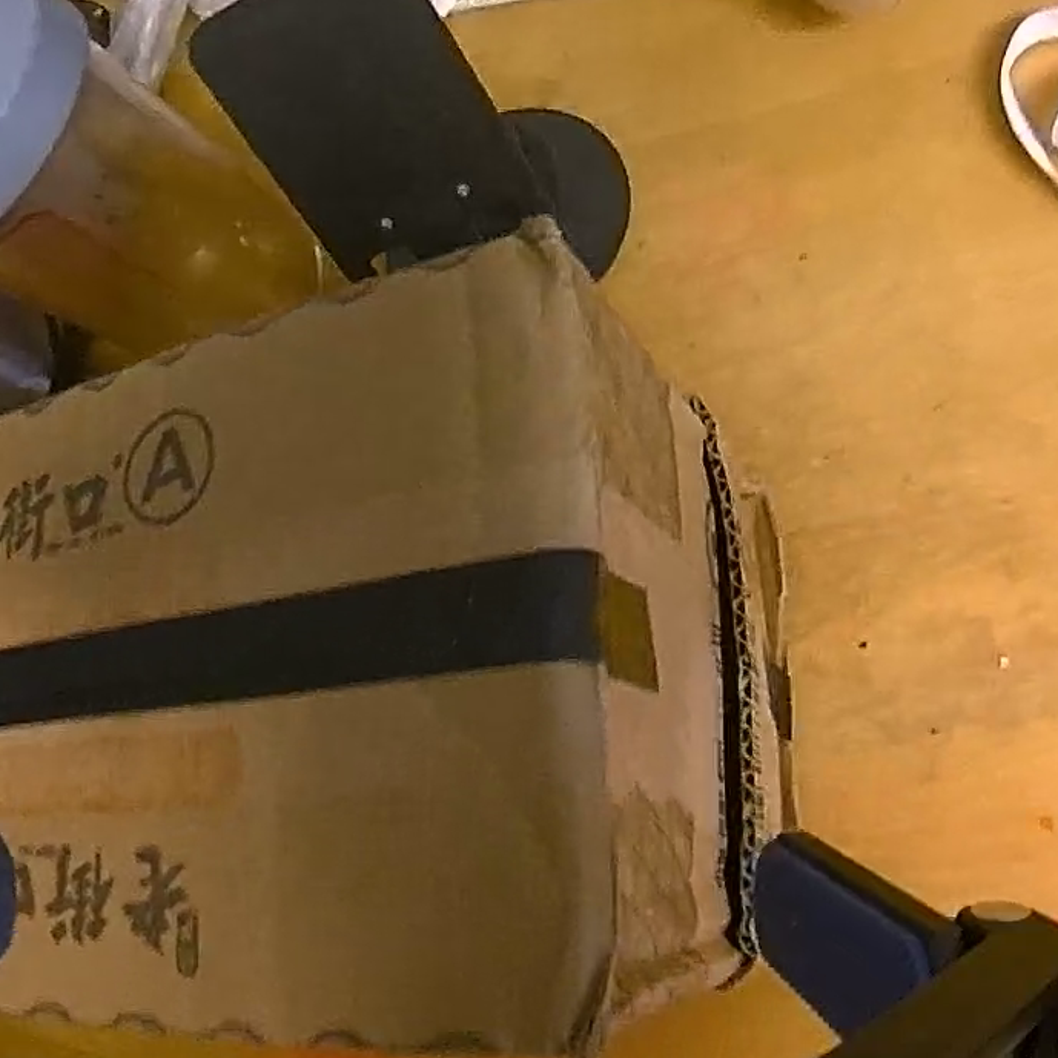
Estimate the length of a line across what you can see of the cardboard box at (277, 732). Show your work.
Physical size ≈ 12.7 cm
Edges: (264, 1039), (295, 310)
Size in the image = √((295 − 264)² + (1039 − 310)²) = 730 px
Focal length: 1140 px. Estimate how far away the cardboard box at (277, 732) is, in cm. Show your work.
Depth = focal length × physical size ÷ size in the image = 1140 × 12.7 ÷ 730 = 19.8 cm
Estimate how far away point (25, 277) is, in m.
0.318
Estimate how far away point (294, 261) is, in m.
0.383
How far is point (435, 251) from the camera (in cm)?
32.4
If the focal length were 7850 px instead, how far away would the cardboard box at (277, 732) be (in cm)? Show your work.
Depth = focal length × physical size ÷ size in the image = 7850 × 12.7 ÷ 730 = 136.6 cm
